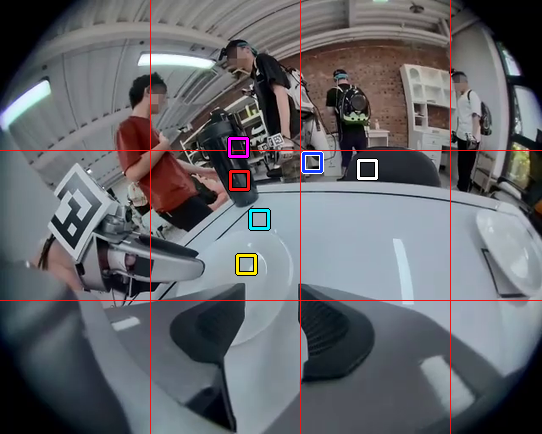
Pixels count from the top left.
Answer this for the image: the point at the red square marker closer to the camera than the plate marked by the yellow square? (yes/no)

No.

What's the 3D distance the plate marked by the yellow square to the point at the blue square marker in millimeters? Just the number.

3061

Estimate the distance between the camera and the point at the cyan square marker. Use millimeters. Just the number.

246

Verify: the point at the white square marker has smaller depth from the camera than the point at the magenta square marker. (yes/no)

No.

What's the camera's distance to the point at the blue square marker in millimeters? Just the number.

2702

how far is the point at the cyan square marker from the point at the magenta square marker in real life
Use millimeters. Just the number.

157

